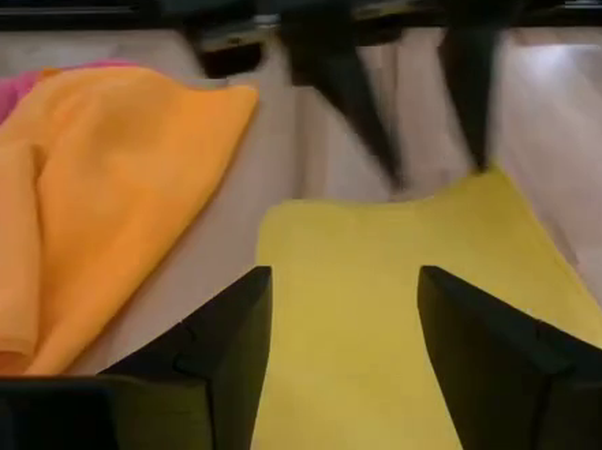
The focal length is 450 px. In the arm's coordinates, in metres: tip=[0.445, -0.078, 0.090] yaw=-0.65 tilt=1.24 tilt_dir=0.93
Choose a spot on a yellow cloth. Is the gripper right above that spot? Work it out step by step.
Yellow cloth: pixel (351, 396)
Going straight down, the gripper lands at: (343, 443)
Error right in the image ≈ 0.005 m
Error up in the image ≈ 0.019 m
Image right, in the arm's axes = (cos(yaw), sin(yaw)) = (cos(-0.65), sin(-0.65)) = (0.796, -0.605)
Image up, in the arm's axes = (-sin(yaw), cos(yaw)) = (0.605, 0.796)
Move = error right * image right + error up * image up = 0.005 * (0.796, -0.605) + 0.019 * (0.605, 0.796) = (0.015, 0.012) m
New position = tip + move = (0.445, -0.078) + (0.015, 0.012) = (0.460, -0.066) m
Length of the move = sqrt(0.015^2 + 0.012^2) = 0.019 m
Lined up (within 0.02 m)? 0.019 < 0.02, so yes
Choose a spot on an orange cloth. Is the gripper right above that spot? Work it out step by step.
Orange cloth: pixel (60, 210)
Going straight down, the gripper lands at: (343, 443)
Error right in the image ≈ -0.145 m
Error up in the image ≈ 0.105 m
Image right, in the arm's axes = (cos(yaw), sin(yaw)) = (cos(-0.65), sin(-0.65)) = (0.796, -0.605)
Image up, in the arm's axes = (-sin(yaw), cos(yaw)) = (0.605, 0.796)
Move = error right * image right + error up * image up = -0.145 * (0.796, -0.605) + 0.105 * (0.605, 0.796) = (-0.052, 0.171) m
New position = tip + move = (0.445, -0.078) + (-0.052, 0.171) = (0.393, 0.093) m
Length of the move = sqrt((-0.052)^2 + 0.171^2) = 0.179 m
Lined up (within 0.02 m)? 0.179 >= 0.02, so no
